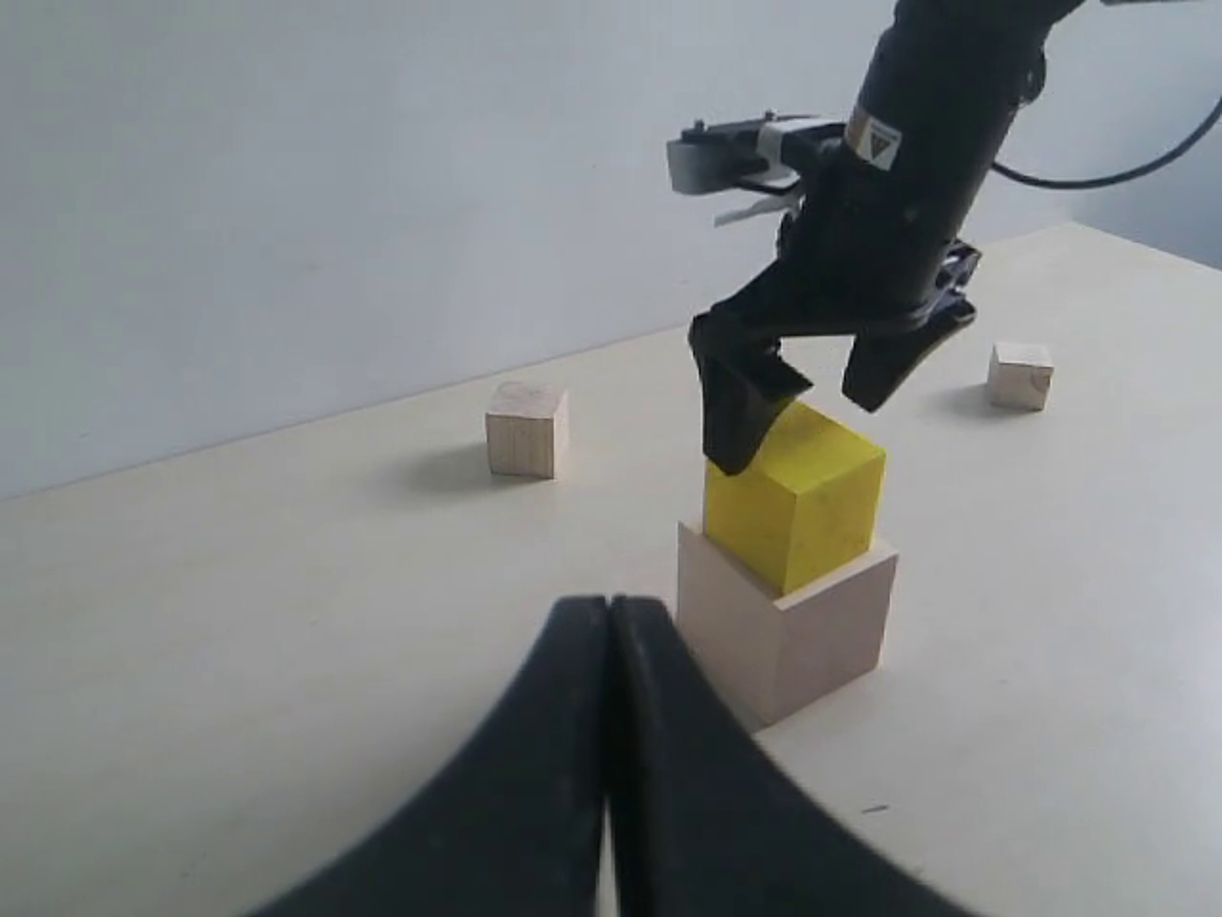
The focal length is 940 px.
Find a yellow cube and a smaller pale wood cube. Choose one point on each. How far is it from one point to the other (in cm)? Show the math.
Yellow cube: pixel (795, 516), depth ≈ 41.9 cm
Smaller pale wood cube: pixel (527, 415), depth ≈ 64.9 cm
Difference in the image plane ≈ 14.6 cm
Depth difference = 64.9 - 41.9 = 23.0 cm
Total distance = √(difference in the image plane² + depth difference²) = √(14.6² + 23.0²) = 27.2 cm
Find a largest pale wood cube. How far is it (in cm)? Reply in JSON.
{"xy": [774, 654], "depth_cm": 45.3}
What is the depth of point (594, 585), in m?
0.571
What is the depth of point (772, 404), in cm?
40.1
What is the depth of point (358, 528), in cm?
62.4
